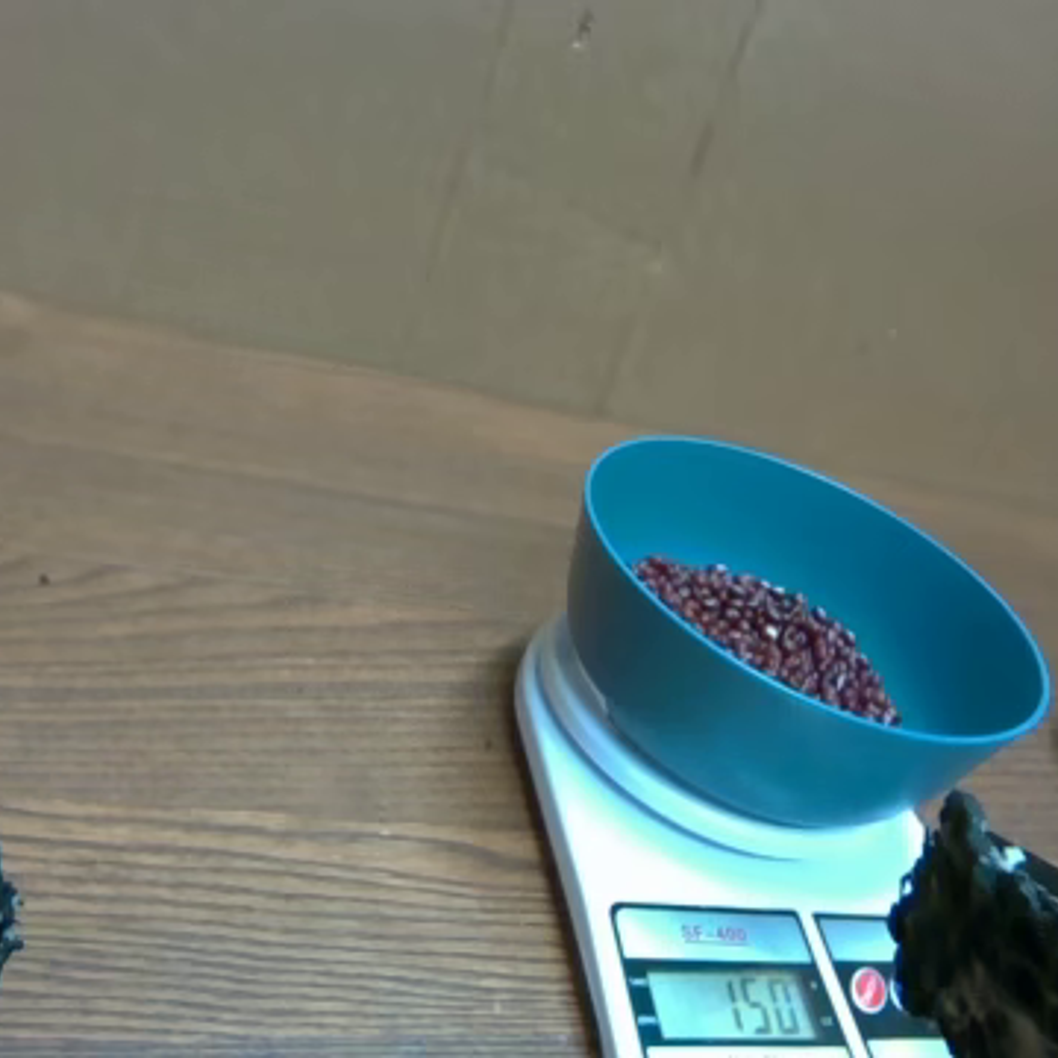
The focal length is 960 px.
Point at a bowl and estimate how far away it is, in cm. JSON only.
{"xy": [697, 501], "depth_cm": 40.6}
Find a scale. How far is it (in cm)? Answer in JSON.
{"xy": [730, 906], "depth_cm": 30.2}
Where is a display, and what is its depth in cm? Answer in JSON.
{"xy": [718, 1003], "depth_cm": 27.4}
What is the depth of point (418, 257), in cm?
59.9
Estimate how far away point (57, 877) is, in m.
0.264
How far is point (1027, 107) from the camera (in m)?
0.618
